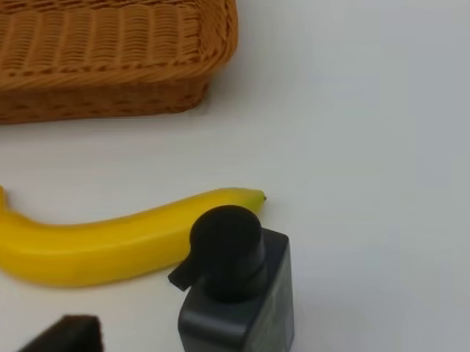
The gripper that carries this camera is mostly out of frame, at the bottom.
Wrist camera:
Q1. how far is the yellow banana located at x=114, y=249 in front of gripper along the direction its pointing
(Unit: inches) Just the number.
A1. 10.8

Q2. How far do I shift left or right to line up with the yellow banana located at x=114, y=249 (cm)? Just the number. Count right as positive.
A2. -12.3

